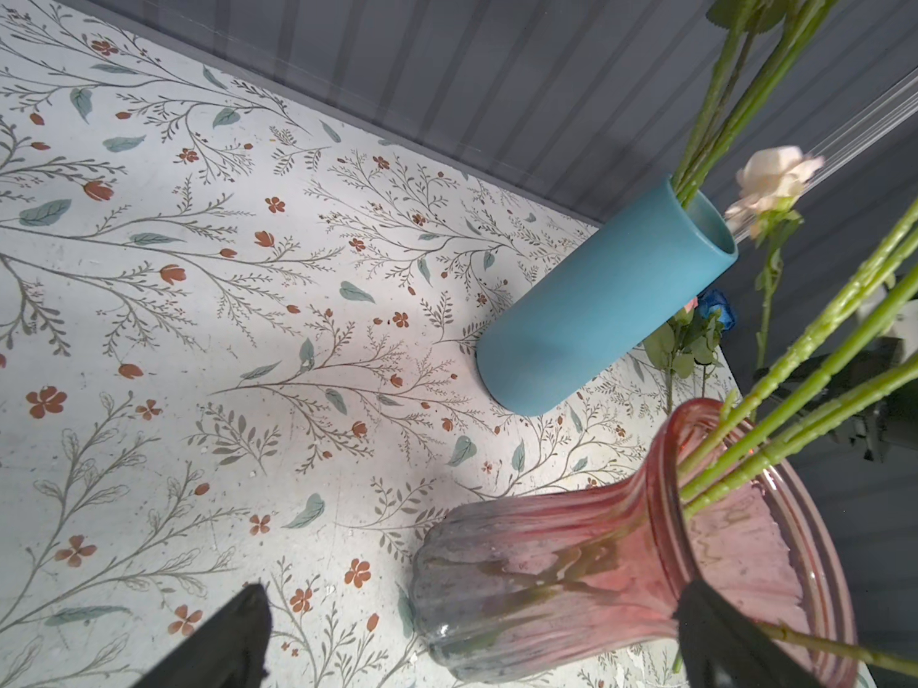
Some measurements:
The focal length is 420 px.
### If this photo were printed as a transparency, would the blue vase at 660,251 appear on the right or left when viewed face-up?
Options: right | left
right

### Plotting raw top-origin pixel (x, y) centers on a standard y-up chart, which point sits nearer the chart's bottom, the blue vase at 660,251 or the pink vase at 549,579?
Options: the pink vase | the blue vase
the blue vase

